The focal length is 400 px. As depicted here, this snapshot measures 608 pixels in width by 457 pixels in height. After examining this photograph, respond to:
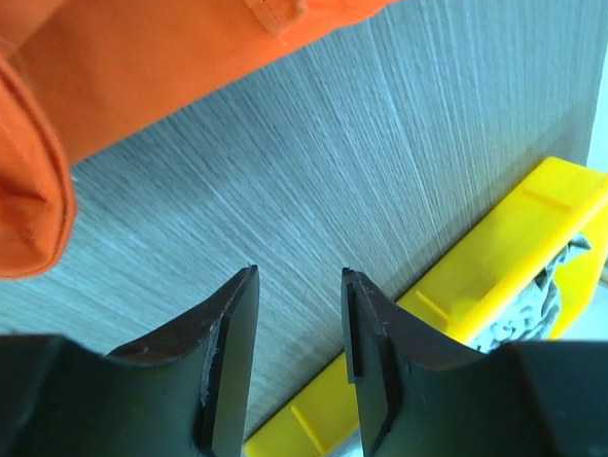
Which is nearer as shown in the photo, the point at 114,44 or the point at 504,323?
the point at 114,44

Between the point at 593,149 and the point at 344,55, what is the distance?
0.34 m

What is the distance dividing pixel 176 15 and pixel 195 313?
0.303ft

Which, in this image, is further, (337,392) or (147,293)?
(337,392)

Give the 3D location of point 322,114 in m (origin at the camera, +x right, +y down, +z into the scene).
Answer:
(0.009, -0.052, 0.184)

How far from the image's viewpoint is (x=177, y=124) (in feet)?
0.49

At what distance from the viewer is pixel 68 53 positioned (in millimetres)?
114

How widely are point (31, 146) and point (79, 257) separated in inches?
2.68

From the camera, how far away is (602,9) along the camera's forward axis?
0.894 feet

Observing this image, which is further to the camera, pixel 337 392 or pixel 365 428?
pixel 337 392

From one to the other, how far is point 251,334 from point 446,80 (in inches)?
7.00

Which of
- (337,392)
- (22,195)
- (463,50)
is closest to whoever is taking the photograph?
(22,195)

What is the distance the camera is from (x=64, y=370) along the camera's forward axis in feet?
0.12

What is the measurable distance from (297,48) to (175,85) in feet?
0.17

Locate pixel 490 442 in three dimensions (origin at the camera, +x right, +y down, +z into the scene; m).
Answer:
(0.019, 0.021, 0.040)

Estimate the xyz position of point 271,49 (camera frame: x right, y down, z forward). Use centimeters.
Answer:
(-1.2, -6.5, 14.5)

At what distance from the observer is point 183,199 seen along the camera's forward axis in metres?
0.17

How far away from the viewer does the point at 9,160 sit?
107 mm

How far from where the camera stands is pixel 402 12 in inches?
7.07

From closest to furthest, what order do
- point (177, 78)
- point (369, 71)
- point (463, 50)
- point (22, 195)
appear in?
point (22, 195) → point (177, 78) → point (369, 71) → point (463, 50)

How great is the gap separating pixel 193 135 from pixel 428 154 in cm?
15.0

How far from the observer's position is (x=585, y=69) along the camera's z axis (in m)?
0.30

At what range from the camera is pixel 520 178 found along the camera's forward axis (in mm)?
335
